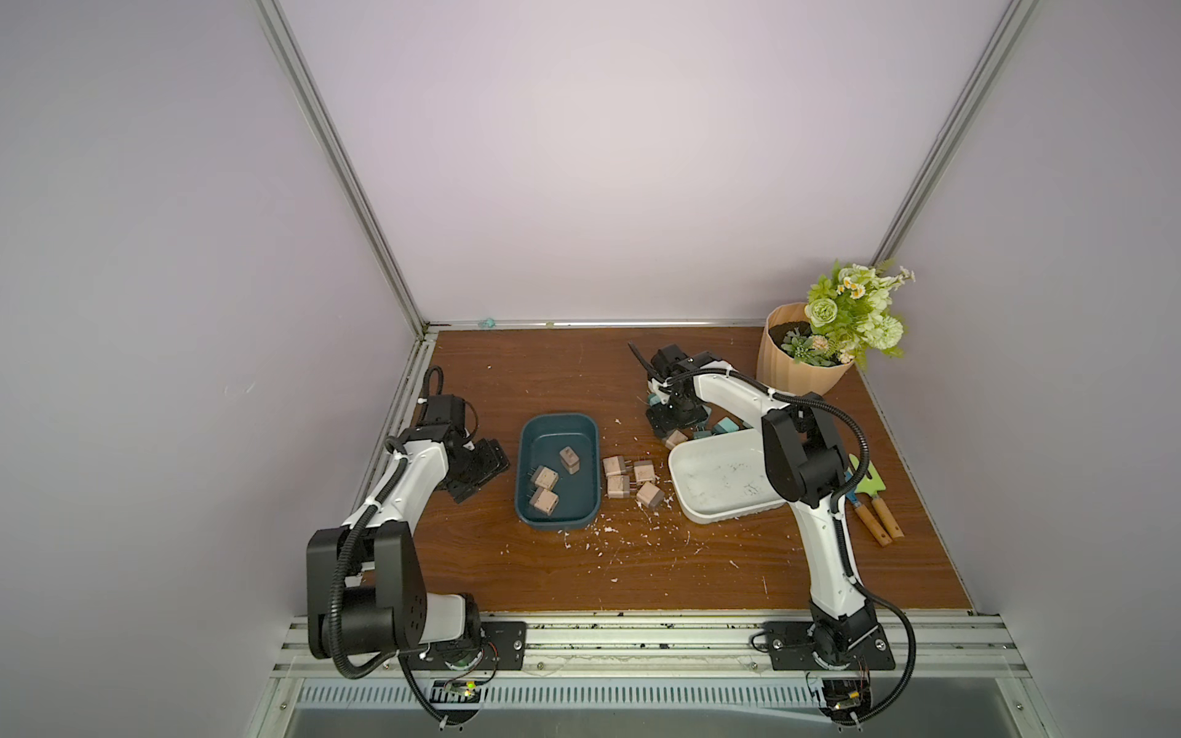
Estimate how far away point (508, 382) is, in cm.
112.5
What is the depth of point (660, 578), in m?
0.820
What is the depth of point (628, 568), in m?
0.831
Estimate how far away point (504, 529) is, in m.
0.880
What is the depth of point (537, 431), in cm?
97.5
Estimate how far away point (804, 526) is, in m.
0.627
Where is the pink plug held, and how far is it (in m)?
(544, 476), 0.916 m
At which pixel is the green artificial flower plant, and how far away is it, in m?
(847, 312), 0.871 m
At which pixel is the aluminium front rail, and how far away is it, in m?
(951, 647), 0.757 m
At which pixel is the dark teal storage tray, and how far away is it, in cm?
(543, 437), 99.5 cm
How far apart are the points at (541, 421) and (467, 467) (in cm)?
24.2
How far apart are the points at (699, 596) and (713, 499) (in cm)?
18.7
